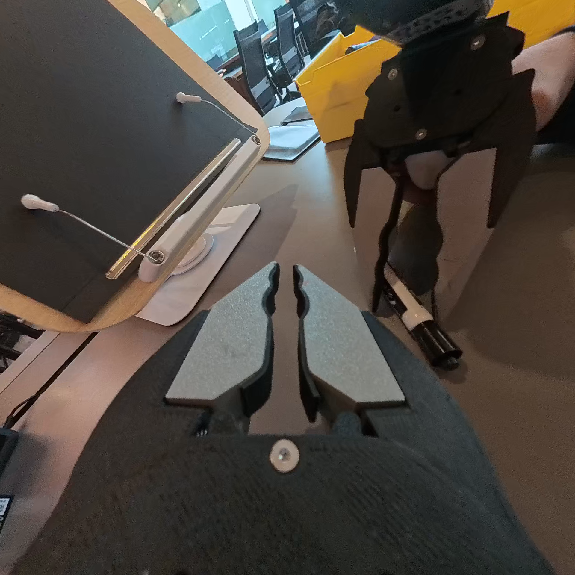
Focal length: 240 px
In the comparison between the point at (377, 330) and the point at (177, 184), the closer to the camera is the point at (377, 330).
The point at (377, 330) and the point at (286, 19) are 405cm apart.
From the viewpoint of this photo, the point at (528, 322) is 14cm away.
